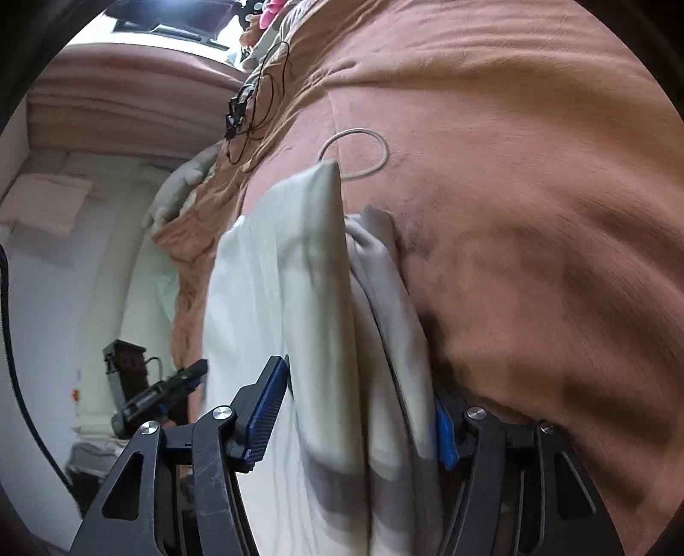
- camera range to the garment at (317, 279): 0.087 m
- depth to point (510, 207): 0.074 m
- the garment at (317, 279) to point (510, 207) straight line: 0.072 m
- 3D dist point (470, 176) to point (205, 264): 0.990 m
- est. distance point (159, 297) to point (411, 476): 1.511 m
